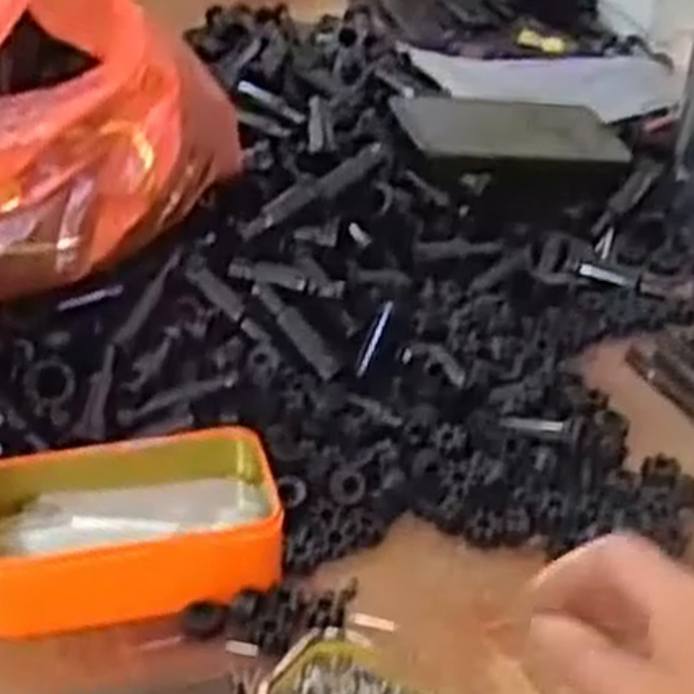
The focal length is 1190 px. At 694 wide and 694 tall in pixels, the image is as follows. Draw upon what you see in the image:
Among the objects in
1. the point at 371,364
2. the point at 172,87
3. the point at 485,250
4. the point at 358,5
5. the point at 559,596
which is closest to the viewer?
the point at 559,596

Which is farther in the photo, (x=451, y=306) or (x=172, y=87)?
(x=451, y=306)

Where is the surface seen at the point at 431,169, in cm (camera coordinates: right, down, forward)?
(5.2, -11.1, 79.0)

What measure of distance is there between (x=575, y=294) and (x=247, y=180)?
0.21 metres

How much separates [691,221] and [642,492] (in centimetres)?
26.4

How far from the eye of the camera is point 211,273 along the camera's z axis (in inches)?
26.19

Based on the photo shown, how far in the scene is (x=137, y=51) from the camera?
527mm

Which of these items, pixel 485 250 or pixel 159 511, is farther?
pixel 485 250

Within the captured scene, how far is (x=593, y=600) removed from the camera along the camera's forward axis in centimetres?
47.3

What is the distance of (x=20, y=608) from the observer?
0.52 m

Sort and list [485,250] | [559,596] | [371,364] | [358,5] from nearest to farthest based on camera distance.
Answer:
[559,596] → [371,364] → [485,250] → [358,5]

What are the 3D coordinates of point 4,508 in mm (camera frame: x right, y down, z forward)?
(-170, 79, 571)

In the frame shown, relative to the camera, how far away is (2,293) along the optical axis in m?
0.58

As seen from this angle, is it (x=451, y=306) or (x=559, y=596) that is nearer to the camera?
(x=559, y=596)

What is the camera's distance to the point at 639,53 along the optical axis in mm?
976

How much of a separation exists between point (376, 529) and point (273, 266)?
0.582ft

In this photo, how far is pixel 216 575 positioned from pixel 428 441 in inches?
5.45

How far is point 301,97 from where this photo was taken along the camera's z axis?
0.81m

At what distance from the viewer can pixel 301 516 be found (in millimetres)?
582

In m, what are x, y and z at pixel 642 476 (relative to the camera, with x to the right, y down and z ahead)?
(0.150, 0.067, 0.625)

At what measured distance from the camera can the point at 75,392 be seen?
590 mm

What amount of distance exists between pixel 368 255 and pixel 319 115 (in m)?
0.11

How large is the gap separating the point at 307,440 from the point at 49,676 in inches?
7.46
